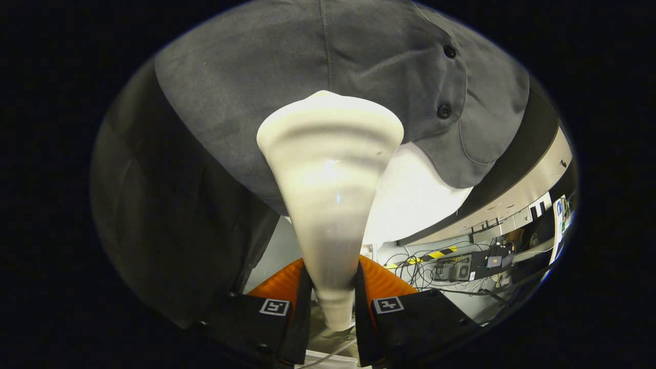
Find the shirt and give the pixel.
328,77
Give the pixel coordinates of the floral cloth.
not found
